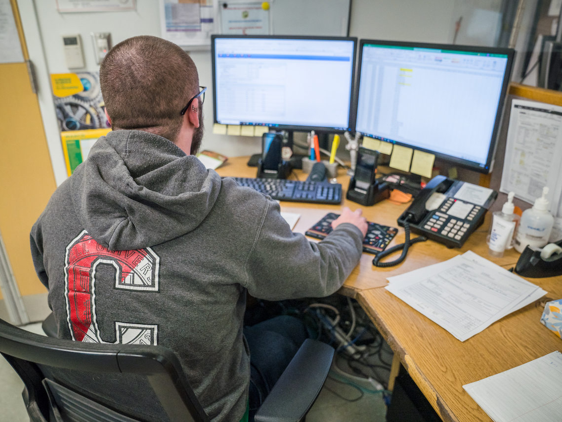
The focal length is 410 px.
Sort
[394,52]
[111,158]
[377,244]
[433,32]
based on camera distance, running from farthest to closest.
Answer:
[433,32], [394,52], [377,244], [111,158]

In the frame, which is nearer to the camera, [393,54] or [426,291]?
[426,291]

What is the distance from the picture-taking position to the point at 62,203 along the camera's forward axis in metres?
0.88

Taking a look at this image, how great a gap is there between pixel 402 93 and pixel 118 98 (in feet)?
3.21

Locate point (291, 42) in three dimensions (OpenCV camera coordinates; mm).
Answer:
(39, -638, 1557)

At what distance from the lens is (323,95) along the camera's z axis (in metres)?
1.62

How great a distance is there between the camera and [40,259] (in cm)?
110

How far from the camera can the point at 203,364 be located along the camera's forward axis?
2.84 ft

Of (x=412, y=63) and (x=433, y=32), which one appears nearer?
(x=412, y=63)

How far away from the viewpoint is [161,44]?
2.93 feet

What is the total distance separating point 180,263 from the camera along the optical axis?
0.78 meters

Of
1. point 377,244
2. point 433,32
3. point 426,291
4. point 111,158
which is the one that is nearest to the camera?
point 111,158

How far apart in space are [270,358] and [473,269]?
1.97 ft

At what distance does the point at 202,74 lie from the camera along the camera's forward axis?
178 cm

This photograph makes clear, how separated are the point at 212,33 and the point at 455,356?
4.87ft

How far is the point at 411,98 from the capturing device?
1424 millimetres

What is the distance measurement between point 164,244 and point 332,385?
3.92 feet

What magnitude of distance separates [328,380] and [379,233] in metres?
0.79

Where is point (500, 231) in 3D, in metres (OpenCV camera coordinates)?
(0.61, 0.06, 1.13)

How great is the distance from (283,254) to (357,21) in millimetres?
1290

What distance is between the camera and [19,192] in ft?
5.91

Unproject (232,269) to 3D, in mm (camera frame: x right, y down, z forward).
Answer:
(-95, 115, 805)
